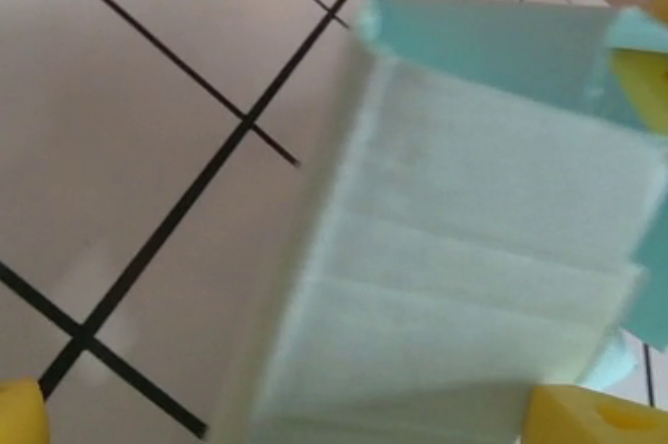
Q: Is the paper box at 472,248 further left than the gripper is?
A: No
